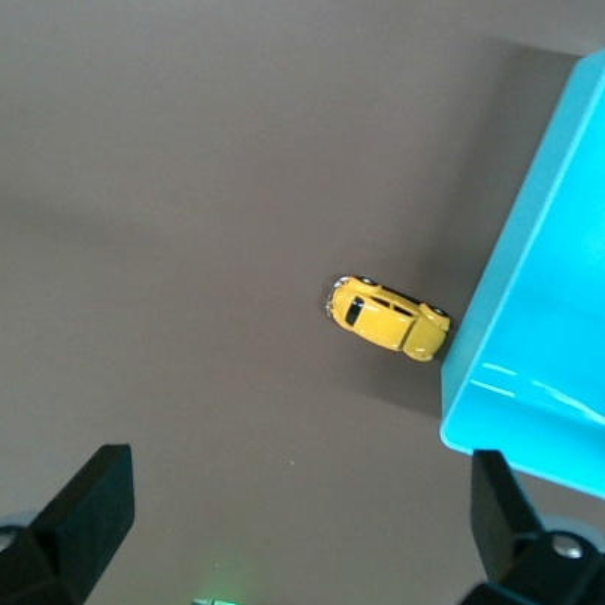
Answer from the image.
The length of the yellow beetle car is about one hundred seven millimetres.
